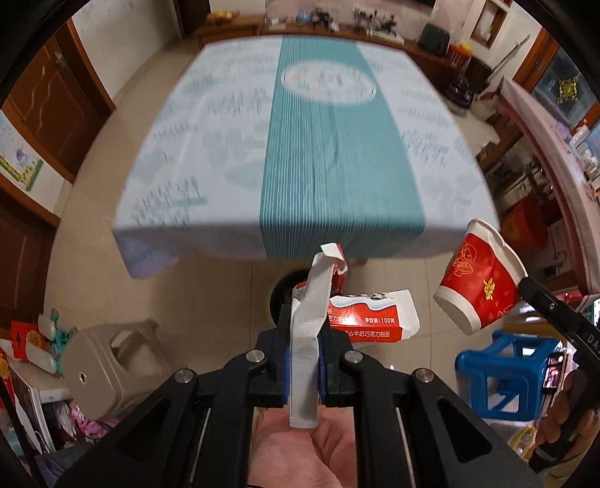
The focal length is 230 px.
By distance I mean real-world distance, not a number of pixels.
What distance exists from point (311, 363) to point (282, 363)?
1.5 centimetres

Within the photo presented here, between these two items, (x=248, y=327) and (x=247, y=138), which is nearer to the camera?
(x=247, y=138)

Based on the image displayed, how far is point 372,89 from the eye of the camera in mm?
398

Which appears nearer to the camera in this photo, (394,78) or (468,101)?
(394,78)

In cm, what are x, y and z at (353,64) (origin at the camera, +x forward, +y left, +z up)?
(43.5, -13.9, 49.1)

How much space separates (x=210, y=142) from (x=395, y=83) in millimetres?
459

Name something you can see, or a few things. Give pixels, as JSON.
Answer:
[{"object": "beige stool", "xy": [113, 360]}, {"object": "blue stool", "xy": [506, 375]}]

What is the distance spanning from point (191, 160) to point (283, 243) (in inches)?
7.98

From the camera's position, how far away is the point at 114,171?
3.548 feet

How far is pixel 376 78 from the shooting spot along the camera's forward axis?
1.369 ft

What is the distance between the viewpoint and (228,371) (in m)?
0.071

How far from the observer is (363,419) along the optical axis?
5.1 centimetres

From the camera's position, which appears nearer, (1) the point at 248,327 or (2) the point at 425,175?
(2) the point at 425,175

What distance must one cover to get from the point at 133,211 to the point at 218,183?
15.1 cm

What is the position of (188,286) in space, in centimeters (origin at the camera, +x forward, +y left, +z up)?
(89.8, 47.5, -14.0)

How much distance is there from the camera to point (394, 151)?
0.342 m

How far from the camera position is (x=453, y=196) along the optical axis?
1.059 ft

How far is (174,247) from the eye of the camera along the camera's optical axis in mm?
331
